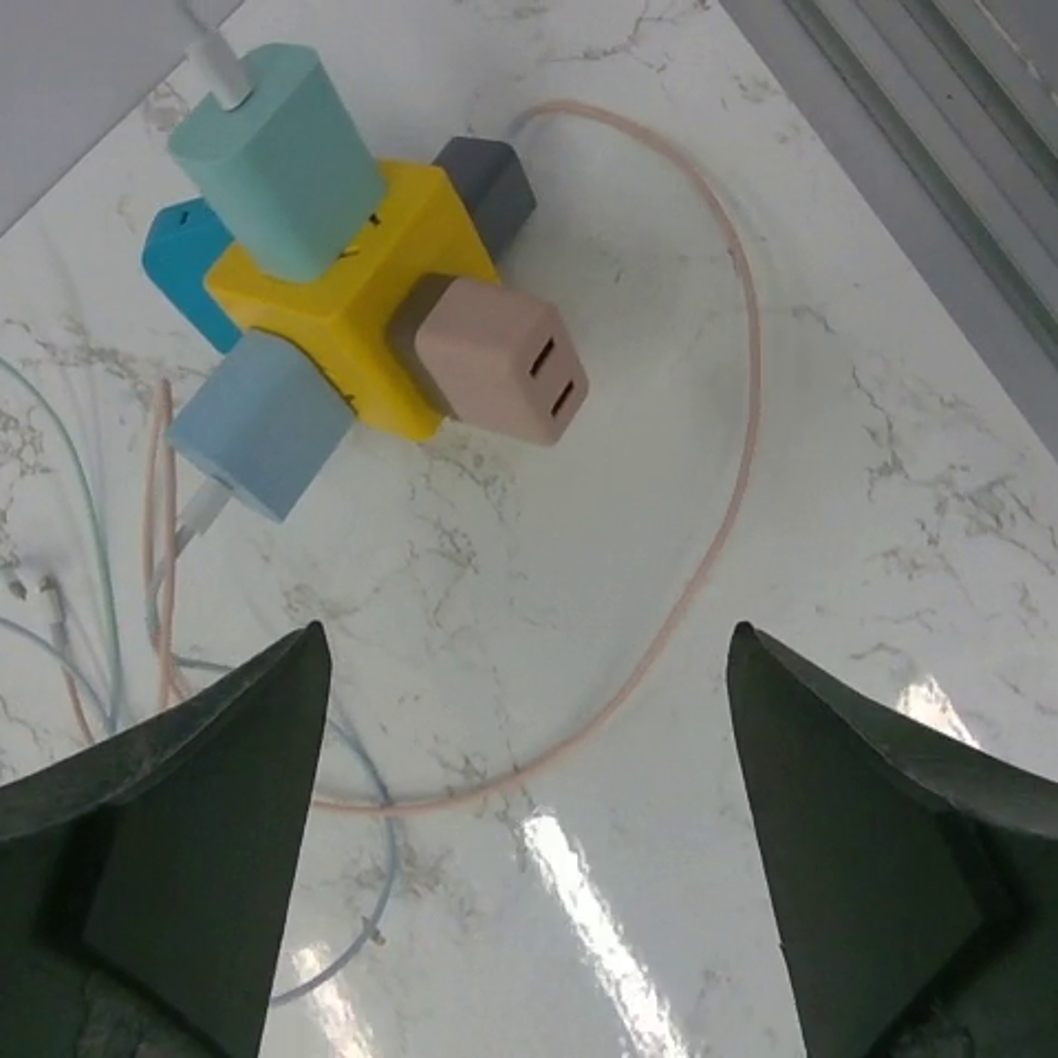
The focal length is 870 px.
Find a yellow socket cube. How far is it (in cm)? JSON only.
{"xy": [417, 236], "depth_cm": 24.0}
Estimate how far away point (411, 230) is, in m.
0.238
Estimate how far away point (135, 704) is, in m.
0.355
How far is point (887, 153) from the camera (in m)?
0.272
